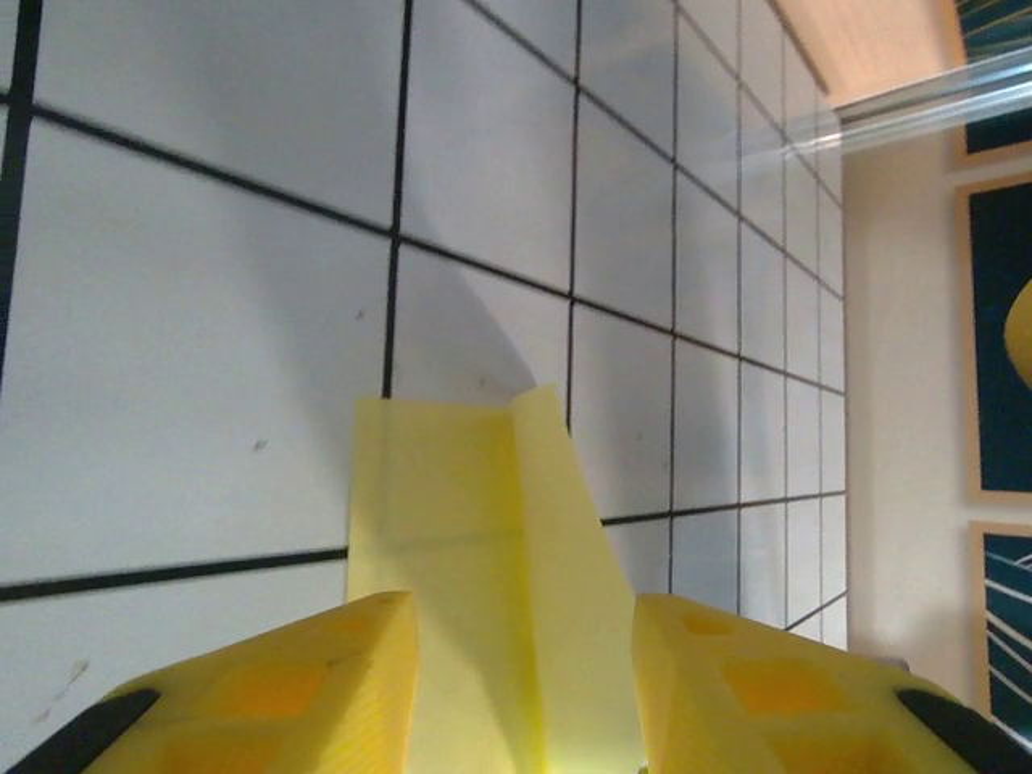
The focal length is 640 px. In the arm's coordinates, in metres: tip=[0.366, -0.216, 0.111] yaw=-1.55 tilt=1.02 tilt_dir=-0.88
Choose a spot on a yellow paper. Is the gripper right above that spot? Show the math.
Yellow paper: at (474, 516)
Going straight down, the gripper lands at: (199, 553)
Gap right in the picture ≈ 0.098 m
Gap up in the picture ≈ 0.002 m
Picture right, in the arm's axes = (cos(yaw), sin(yaw)) = (cos(-1.55), sin(-1.55)) = (0.021, -1.000)
Picture up, in the arm's axes = (-sin(yaw), cos(yaw)) = (1.000, 0.021)
Move = gap right * picture right + gap up * picture up = 0.098 * (0.021, -1.000) + 0.002 * (1.000, 0.021) = (0.004, -0.098) m
Target = tip + move = (0.366, -0.216) + (0.004, -0.098) = (0.370, -0.314) m
Length of the move = sqrt(0.004^2 + (-0.098)^2) = 0.098 m
Lined up (within 0.02 m)? 0.098 >= 0.02, so no
